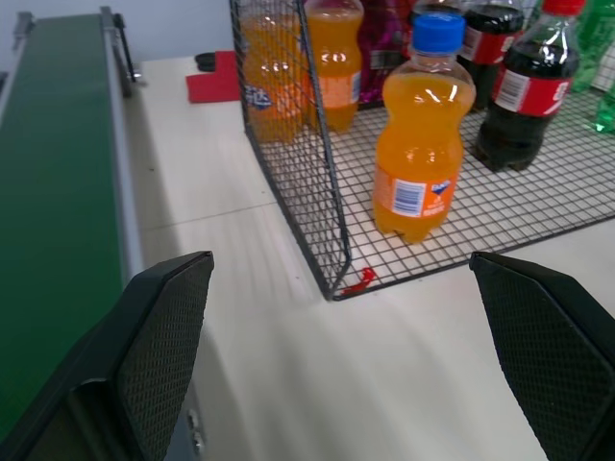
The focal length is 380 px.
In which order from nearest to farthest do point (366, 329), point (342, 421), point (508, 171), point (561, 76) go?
point (342, 421), point (366, 329), point (561, 76), point (508, 171)

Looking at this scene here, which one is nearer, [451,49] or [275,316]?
[451,49]

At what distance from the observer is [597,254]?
0.300 m

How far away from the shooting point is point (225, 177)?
37.7cm

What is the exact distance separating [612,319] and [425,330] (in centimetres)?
19.5

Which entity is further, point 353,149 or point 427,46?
point 353,149

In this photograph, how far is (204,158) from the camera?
1.309 ft

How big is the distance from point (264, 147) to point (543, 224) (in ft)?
0.906

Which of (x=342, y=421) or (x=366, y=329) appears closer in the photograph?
(x=342, y=421)

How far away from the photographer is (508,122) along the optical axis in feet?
1.126

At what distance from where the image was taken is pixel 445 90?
231mm

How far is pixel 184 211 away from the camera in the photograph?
34.0cm

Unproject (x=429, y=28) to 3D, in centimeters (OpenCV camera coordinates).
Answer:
(7.0, -11.5, 21.4)

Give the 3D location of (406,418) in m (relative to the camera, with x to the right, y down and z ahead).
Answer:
(0.056, 0.104, 0.210)

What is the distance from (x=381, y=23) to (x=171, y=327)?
450mm

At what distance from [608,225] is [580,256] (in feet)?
0.190

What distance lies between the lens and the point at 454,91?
0.232 m

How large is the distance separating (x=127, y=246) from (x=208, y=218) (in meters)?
0.131

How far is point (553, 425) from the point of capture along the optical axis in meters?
0.069

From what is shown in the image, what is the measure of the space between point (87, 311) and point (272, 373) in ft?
0.358

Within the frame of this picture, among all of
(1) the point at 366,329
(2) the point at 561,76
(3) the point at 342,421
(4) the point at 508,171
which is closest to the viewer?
(3) the point at 342,421

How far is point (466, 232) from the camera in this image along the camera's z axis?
0.319 meters

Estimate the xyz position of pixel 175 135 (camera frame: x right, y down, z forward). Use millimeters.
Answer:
(-148, -109, 432)
